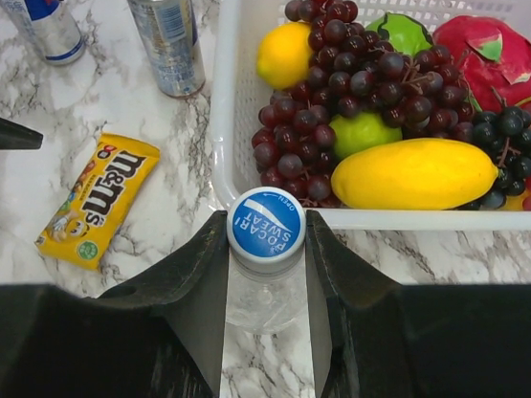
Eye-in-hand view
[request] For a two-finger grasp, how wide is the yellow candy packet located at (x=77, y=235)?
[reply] 5.2 cm
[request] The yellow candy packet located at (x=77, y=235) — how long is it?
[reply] 12.3 cm
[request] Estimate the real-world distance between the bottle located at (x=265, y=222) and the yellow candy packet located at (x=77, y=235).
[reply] 25.3 cm
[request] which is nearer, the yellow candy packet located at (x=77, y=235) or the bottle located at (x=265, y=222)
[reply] the bottle
